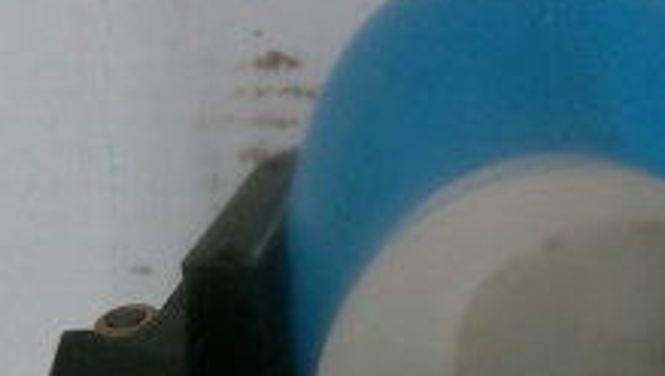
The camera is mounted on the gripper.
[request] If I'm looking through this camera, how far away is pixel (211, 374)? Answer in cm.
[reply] 8.3 centimeters
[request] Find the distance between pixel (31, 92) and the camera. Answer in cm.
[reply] 26.0 centimeters
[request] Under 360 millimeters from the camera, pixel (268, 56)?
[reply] yep
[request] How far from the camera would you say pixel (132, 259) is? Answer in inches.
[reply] 10.4 inches
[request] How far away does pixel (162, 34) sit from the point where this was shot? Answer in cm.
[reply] 24.7 centimeters
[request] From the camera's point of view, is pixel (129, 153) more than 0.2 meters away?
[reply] yep
